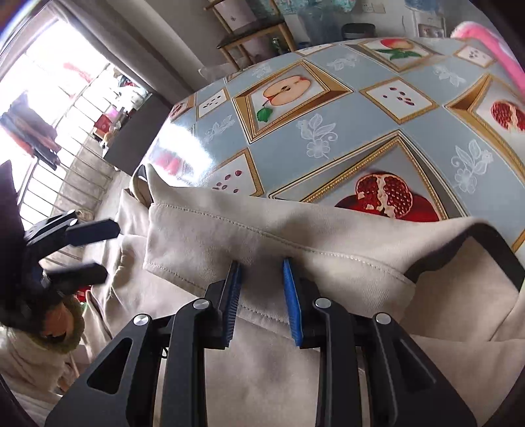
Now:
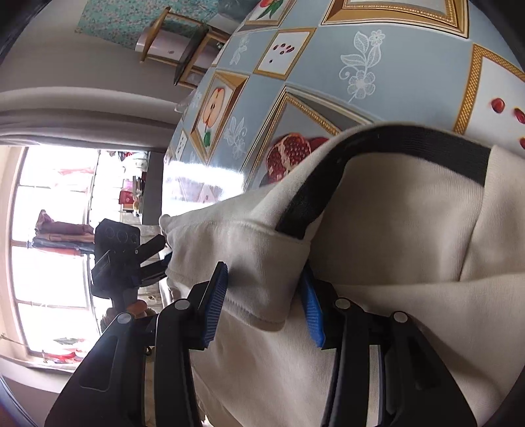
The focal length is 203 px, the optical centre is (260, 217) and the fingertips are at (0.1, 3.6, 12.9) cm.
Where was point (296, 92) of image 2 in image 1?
[409, 143]
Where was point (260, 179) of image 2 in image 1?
[342, 196]
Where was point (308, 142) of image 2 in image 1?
[411, 194]
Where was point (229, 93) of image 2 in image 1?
[318, 90]
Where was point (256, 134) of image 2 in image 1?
[350, 149]
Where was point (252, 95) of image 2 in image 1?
[352, 109]
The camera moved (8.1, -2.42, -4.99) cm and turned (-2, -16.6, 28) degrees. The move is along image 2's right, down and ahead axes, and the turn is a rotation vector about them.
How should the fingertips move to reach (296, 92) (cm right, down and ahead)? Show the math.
Match in image 1: (409, 143)
Lens distortion: too large to triangulate
Depth ≈ 13.8 cm
Right of the camera ≈ 2.9 cm
Down from the camera ≈ -10.0 cm
From the fingertips = (right, down, depth) − fingertips = (2.9, -10.0, 13.8) − (0.1, 3.6, 12.9) = (2.8, -13.6, 0.9) cm
Would the fingertips close on that exact spot? no
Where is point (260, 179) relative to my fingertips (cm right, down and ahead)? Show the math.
Match in image 1: (342, 196)
Lens distortion: small
With the camera's turn undone = (342, 196) rotated by (2, 16.6, -28) degrees = (394, 126)
Shift in x = 394 − 260 = 134 px
Pixels from centre = 394 − 260 = 134 px
Depth = (focal length × move right − pixels from centre × move ahead) ÷ shift = (203 × 8.1 − 134 × (-4.99)) ÷ 134 = (1644.3 − (-668.66)) ÷ 134 = 2312.96 ÷ 134 = 17.3 cm
Right of the camera = (x − centre x) × depth ÷ focal length = (260 − 260) × 17.3 ÷ 203 = 0.0 cm
Down from the camera = (y − centre y) × depth ÷ focal length = (179 − 217) × 17.3 ÷ 203 = -3.2 cm
From the fingertips = (right, down, depth) − fingertips = (0.0, -3.2, 17.3) − (0.1, 3.6, 12.9) = (-0.1, -6.8, 4.4) cm
Would the fingertips close on that exact spot? no
